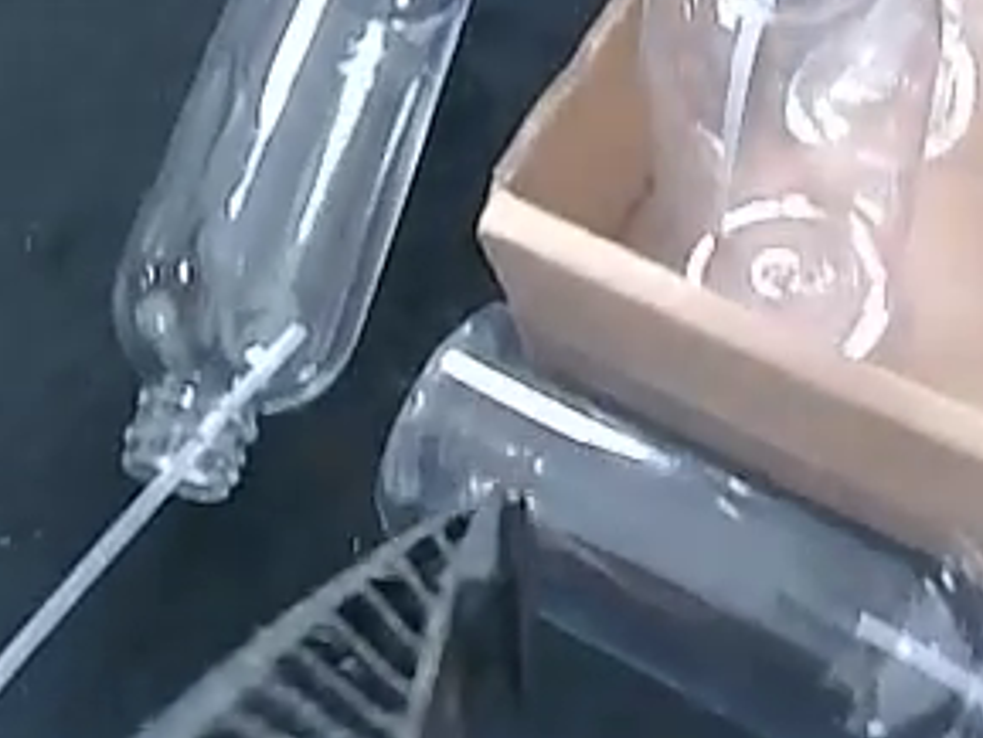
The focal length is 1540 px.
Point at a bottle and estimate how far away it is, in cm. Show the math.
Pixel: (698, 579)
Opposite edges: (680, 692), (785, 493)
Span in the image = sqrt((785 - 680)^2 + (692 - 493)^2) = 225 px
Physical span ≈ 3.9 cm
Distance from the camera = focal length * physical span / span in the image = 1540 * 3.9 / 225 = 26.7 cm
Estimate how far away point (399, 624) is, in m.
0.108
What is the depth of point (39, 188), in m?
0.312
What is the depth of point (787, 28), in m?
0.210
